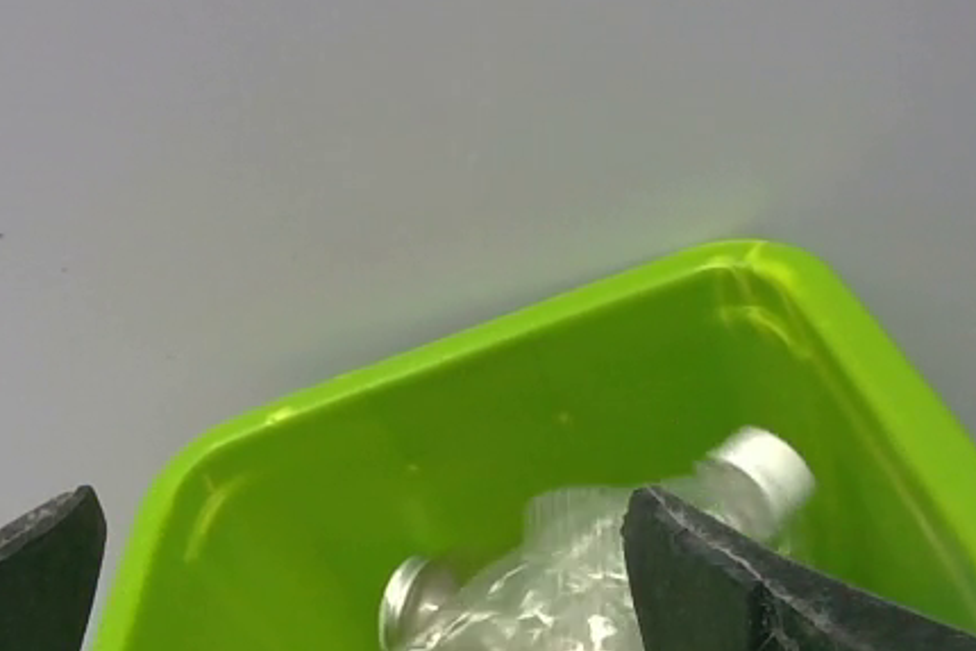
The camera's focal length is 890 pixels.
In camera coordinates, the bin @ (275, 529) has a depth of 17 inches.
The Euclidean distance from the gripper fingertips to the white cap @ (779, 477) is 9 inches.
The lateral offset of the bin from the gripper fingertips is 2 inches to the left.
